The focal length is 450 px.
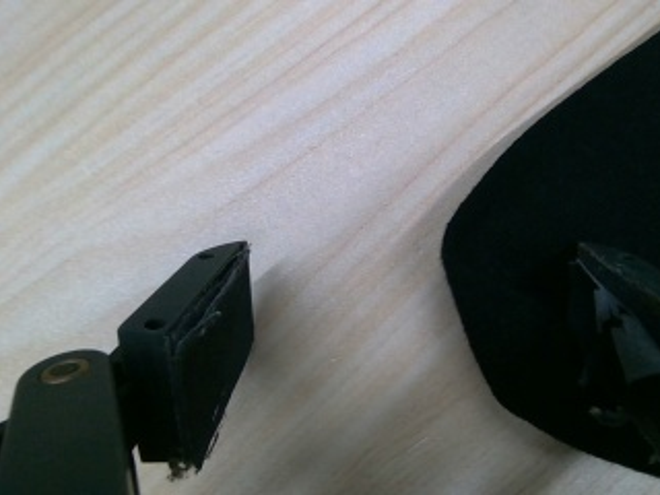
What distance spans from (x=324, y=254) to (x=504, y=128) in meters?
0.056

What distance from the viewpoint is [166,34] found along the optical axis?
0.128 metres

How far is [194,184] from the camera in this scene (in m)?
0.117

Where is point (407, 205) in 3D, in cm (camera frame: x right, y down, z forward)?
(1.9, -1.0, 11.0)

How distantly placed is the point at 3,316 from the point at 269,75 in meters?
0.089

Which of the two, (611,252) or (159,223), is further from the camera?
(159,223)

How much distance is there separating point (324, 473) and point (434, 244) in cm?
5.8

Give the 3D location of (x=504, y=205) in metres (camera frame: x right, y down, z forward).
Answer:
(0.037, -0.009, 0.093)

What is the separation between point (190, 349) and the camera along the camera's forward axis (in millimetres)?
68

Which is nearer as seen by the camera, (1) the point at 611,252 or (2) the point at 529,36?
(1) the point at 611,252

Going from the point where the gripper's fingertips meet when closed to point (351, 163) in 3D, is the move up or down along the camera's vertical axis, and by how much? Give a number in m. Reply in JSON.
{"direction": "up", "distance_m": 0.029}

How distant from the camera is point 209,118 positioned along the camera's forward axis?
121 millimetres

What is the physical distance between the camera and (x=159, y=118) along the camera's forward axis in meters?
0.122

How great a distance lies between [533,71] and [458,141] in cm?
2.9

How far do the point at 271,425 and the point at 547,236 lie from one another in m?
0.074

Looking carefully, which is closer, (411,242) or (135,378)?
(135,378)

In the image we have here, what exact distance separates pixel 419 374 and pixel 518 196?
46 millimetres

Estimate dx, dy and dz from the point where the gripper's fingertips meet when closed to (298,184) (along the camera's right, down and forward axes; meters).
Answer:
(-0.028, -0.023, 0.002)

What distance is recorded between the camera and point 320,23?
0.123 meters

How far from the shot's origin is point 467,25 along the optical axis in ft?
0.389

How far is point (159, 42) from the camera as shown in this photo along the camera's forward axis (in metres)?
0.127

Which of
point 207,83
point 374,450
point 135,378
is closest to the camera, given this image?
point 135,378

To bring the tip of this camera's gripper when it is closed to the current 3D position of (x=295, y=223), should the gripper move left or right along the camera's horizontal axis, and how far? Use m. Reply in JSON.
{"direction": "left", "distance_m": 0.028}

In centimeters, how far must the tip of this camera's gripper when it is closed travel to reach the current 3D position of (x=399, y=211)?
1.7

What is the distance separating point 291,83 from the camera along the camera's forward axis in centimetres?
12.0

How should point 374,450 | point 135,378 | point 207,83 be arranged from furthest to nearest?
point 207,83
point 374,450
point 135,378

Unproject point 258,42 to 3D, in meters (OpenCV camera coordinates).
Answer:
(-0.019, -0.056, 0.124)
